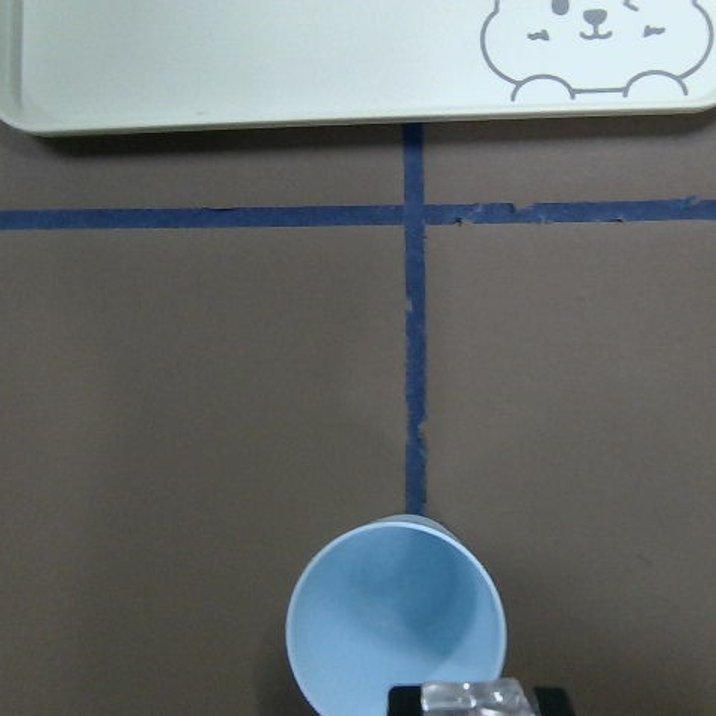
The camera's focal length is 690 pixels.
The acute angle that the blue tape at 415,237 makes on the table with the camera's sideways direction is 90°.
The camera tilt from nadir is 8°.
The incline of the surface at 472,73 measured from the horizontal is 2°.
